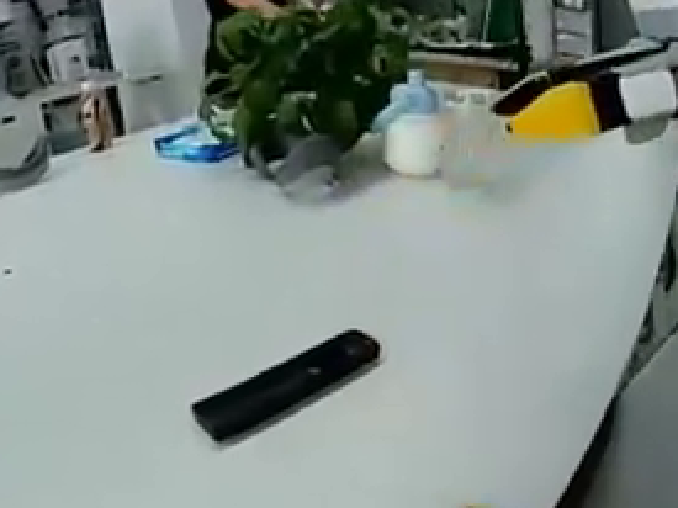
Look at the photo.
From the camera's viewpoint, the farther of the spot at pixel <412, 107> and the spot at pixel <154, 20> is the spot at pixel <154, 20>.
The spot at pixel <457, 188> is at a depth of 0.77 m.
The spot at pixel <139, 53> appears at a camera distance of 3.40 m.
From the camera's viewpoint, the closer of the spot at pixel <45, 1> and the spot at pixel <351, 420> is the spot at pixel <351, 420>.
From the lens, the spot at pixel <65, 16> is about 4.48 m away.
